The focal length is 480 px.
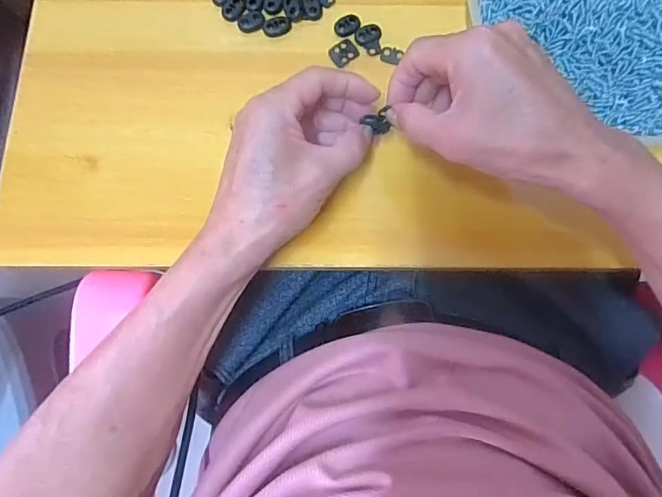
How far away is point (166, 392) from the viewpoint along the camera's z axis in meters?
0.281

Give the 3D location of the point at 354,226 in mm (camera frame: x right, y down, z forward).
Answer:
(17, -16, 343)

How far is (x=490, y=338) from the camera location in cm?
30.3

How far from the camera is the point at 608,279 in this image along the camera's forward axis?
341 millimetres

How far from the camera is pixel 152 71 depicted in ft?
1.213

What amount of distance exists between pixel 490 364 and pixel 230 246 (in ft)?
0.553

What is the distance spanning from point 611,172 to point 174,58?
319 mm

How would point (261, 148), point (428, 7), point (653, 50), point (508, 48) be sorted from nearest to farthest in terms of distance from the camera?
point (508, 48) < point (261, 148) < point (653, 50) < point (428, 7)

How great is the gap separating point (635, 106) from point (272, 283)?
0.972 ft

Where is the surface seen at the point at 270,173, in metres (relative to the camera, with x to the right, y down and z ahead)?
(-0.035, -0.043, 0.277)

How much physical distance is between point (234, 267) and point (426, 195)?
0.486 feet

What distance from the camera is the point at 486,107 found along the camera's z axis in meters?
0.251

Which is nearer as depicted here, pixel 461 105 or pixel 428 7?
pixel 461 105

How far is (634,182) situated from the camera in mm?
242

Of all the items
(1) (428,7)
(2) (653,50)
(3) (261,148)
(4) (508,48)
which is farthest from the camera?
(1) (428,7)

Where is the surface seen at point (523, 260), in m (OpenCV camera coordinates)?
(0.142, 0.009, 0.348)

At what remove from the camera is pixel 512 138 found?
25.0 centimetres

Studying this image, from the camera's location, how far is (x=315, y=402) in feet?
0.938

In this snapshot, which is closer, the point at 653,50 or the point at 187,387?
the point at 187,387

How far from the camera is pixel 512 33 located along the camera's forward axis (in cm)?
25.3

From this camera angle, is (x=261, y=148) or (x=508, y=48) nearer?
(x=508, y=48)

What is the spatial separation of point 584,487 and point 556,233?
17.0 centimetres

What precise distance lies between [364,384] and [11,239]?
0.263 meters
